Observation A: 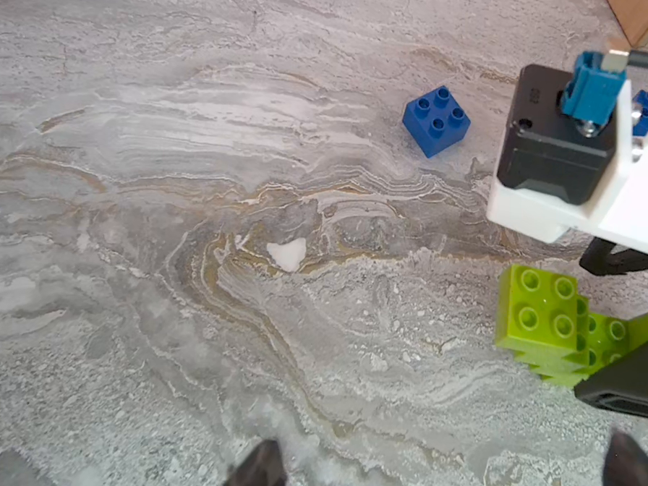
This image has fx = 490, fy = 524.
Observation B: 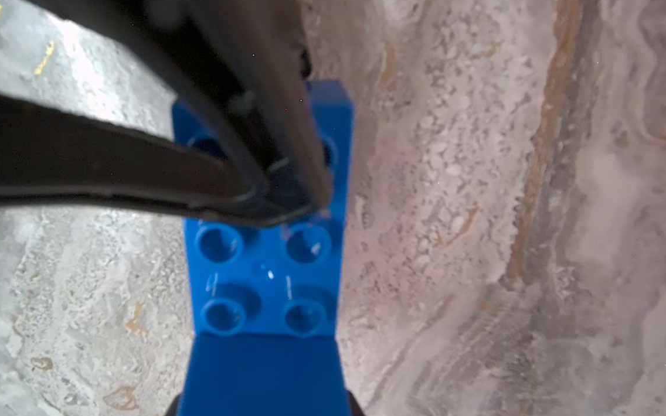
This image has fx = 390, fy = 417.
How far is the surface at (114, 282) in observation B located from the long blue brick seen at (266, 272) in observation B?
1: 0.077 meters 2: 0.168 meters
1
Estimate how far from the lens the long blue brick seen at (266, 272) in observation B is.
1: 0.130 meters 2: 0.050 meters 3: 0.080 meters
3
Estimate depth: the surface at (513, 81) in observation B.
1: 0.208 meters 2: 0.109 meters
2
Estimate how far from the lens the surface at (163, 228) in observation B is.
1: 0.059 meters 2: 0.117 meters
2
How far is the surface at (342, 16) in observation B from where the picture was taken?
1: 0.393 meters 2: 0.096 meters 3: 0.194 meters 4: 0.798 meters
2
